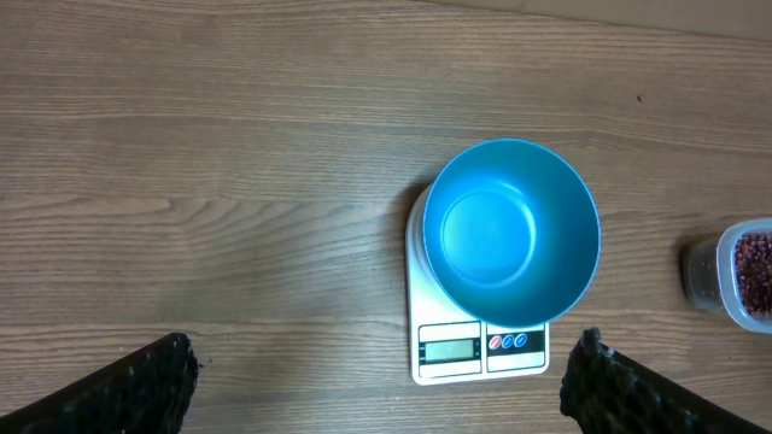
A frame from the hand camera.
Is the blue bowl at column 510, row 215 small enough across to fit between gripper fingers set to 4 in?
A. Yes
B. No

B. No

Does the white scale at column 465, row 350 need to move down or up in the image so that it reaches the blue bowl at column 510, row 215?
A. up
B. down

A. up

